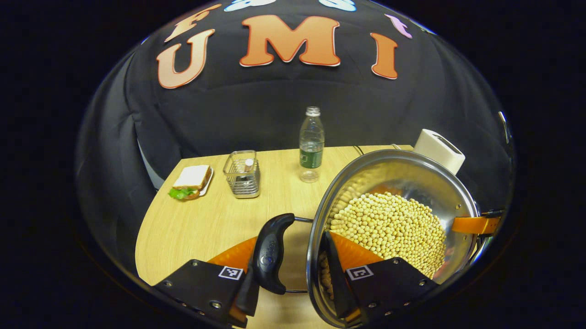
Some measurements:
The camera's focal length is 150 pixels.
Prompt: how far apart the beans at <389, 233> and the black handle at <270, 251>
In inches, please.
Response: 6.0 in.

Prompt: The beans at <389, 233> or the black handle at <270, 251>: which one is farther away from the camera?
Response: The beans.

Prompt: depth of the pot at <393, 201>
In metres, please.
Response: 0.177 m.

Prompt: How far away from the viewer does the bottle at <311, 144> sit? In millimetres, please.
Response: 335 mm.

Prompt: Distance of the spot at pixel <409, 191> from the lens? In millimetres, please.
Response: 179 mm.

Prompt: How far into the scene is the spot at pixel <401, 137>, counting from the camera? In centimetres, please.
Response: 63.1 cm.

